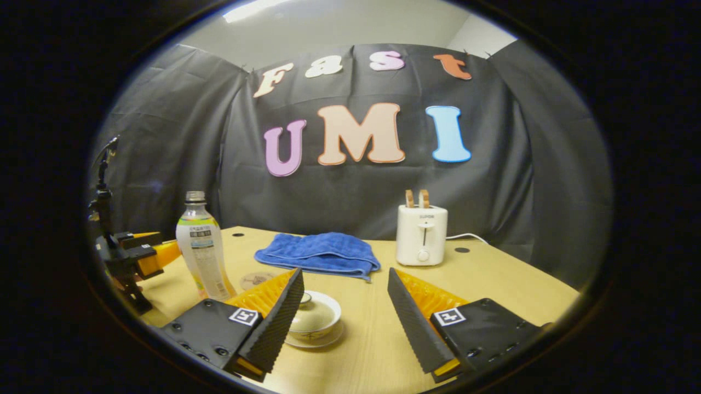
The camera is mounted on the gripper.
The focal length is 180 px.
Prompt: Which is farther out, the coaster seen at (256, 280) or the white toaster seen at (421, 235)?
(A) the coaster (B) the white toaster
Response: B

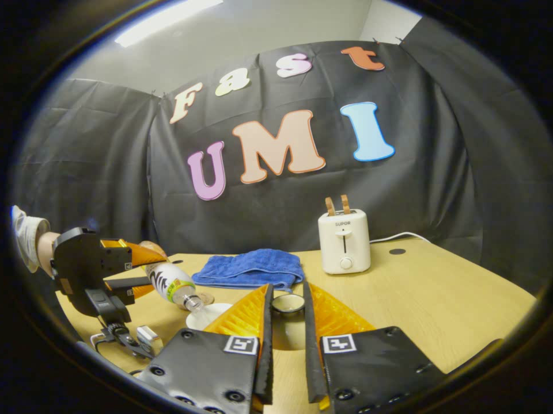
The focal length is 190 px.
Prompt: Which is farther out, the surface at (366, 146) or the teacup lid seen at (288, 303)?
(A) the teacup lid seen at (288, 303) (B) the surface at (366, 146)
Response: B

